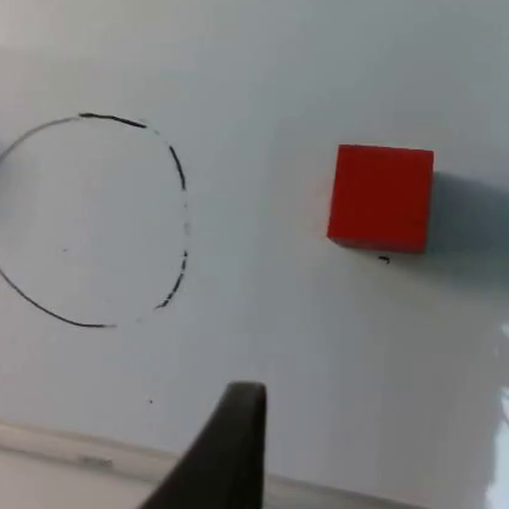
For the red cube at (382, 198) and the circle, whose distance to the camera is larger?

circle

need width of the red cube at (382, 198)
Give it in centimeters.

5

